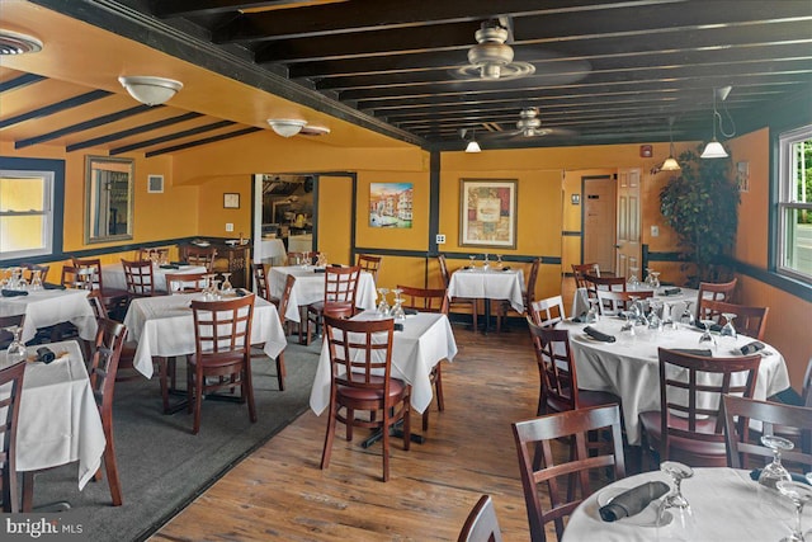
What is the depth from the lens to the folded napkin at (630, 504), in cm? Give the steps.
Edges: (600, 518), (669, 486)
Actual size across the line of sight: about 22.8 cm
Size in pixels = sqrt((669 - 600)^2 + (518 - 486)^2) = 76 px
Focal length: about 530 px
Distance = focal length * actual size / size in pixels = 530 * 22.8 / 76 = 159.0 cm
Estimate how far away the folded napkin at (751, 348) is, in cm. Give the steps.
Edges: (740, 351), (764, 344)
Actual size across the line of sight: about 15.7 cm
Size in pixels = sqrt((764 - 740)^2 + (351 - 344)^2) = 25 px
Distance = focal length * actual size / size in pixels = 530 * 15.7 / 25 = 332.8 cm
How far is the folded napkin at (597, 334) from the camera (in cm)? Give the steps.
Edges: (582, 329), (615, 341)
Actual size across the line of sight: about 23.5 cm
Size in pixels = sqrt((615 - 582)^2 + (341 - 329)^2) = 35 px
Distance = focal length * actual size / size in pixels = 530 * 23.5 / 35 = 355.9 cm
